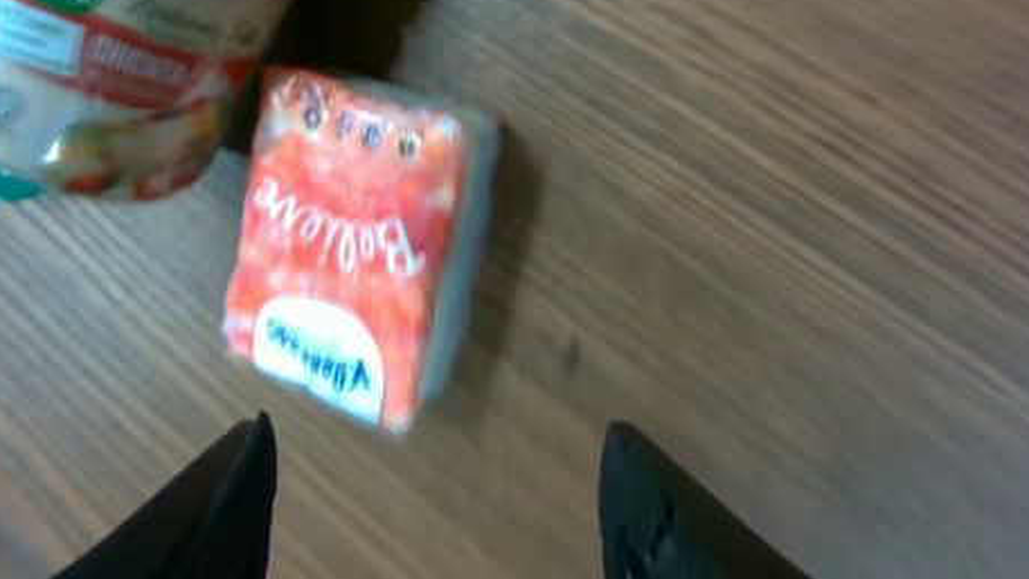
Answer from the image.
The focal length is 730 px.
Please work out how wide the orange-red snack packet is.
2.2 in.
How far does the camera sit from the orange-red snack packet?
6.2 in.
